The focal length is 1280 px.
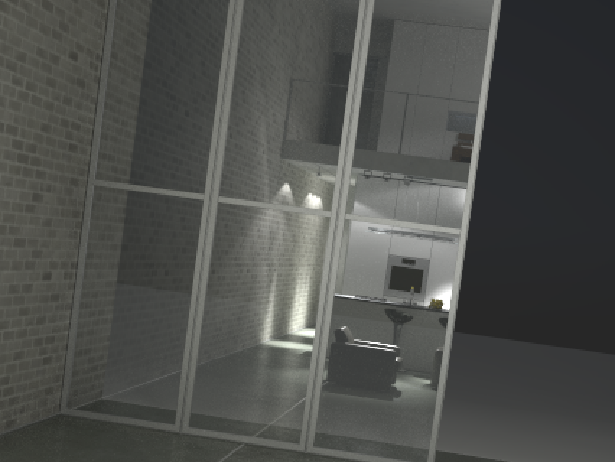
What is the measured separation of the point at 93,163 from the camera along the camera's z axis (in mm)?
10978

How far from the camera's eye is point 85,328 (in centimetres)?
1097

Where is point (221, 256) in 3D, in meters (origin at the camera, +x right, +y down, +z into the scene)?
(-0.72, 0.22, 10.83)

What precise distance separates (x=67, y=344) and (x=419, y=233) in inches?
124

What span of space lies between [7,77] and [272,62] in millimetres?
2541

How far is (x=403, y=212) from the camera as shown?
1062 cm

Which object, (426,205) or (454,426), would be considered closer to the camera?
(426,205)

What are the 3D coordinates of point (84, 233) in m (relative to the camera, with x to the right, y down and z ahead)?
(-1.90, 0.02, 10.98)

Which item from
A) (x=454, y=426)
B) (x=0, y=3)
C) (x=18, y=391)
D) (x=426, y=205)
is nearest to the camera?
(x=0, y=3)

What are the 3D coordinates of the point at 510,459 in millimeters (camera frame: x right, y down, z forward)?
(1898, 2137, 11807)

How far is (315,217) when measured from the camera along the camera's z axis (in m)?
10.7

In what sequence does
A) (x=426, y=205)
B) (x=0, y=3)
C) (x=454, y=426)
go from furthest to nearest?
(x=454, y=426) → (x=426, y=205) → (x=0, y=3)

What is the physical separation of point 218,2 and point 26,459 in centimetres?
422

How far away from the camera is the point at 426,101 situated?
34.8 feet

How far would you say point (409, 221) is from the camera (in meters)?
10.6

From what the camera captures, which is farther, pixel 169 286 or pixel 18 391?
pixel 169 286

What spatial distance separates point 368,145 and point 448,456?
9.75ft

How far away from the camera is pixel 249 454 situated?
10.3m

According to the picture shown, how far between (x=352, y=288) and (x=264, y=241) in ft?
2.74

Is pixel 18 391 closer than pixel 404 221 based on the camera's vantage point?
Yes

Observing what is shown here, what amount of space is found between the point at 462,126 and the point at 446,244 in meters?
0.97

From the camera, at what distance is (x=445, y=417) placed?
14309mm

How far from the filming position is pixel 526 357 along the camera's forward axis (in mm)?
26160
